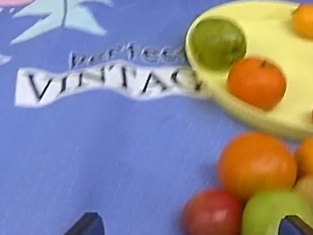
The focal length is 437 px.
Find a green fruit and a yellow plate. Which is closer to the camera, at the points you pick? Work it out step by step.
Green fruit: pixel (219, 42), depth: about 32.5 cm
Yellow plate: pixel (279, 18), depth: about 41.1 cm
Comparison: 32.5 < 41.1
Answer: green fruit
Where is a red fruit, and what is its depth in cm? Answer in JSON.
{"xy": [211, 218], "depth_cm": 20.7}
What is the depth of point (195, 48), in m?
0.34
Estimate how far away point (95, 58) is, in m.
0.34
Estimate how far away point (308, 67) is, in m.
0.36
